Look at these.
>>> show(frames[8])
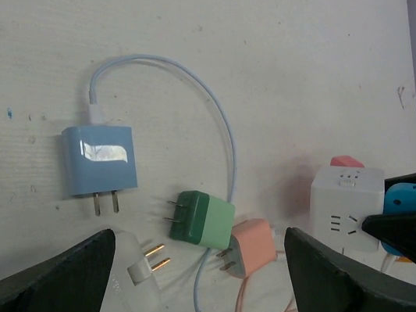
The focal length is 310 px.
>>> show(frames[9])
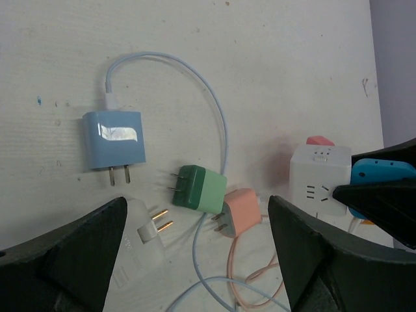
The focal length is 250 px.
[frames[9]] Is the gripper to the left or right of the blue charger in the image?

right

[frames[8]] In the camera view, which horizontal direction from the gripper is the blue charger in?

left

